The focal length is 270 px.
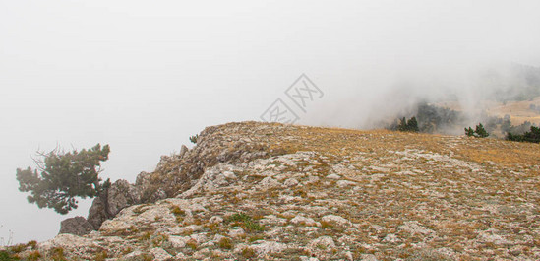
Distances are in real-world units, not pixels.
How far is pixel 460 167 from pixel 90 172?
113 ft

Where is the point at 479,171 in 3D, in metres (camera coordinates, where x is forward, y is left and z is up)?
(16.54, -12.45, -2.47)

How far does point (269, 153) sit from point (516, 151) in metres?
20.2

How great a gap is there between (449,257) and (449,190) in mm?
6815

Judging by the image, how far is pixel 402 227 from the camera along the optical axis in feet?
32.2

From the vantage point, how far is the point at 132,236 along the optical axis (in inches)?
366

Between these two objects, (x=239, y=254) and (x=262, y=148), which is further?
(x=262, y=148)

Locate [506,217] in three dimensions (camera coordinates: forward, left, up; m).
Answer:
(10.24, -8.68, -3.19)

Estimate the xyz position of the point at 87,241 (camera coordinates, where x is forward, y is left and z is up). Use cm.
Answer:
(846, 570, -346)

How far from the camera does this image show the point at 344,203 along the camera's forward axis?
12.2 m

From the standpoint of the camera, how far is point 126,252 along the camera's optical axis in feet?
26.5

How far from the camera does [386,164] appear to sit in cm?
1805

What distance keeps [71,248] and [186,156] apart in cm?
1875

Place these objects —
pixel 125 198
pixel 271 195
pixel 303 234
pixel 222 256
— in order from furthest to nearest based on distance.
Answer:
1. pixel 125 198
2. pixel 271 195
3. pixel 303 234
4. pixel 222 256

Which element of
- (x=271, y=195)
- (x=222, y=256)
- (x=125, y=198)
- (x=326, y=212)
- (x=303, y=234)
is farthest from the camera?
(x=125, y=198)

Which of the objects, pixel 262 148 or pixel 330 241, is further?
pixel 262 148

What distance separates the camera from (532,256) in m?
7.59

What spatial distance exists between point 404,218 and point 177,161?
21.2 meters

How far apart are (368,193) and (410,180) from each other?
10.8ft

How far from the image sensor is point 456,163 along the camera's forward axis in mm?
18466

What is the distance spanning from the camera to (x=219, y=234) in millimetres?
9108

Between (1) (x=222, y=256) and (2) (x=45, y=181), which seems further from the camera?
(2) (x=45, y=181)

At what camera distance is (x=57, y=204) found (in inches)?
1165
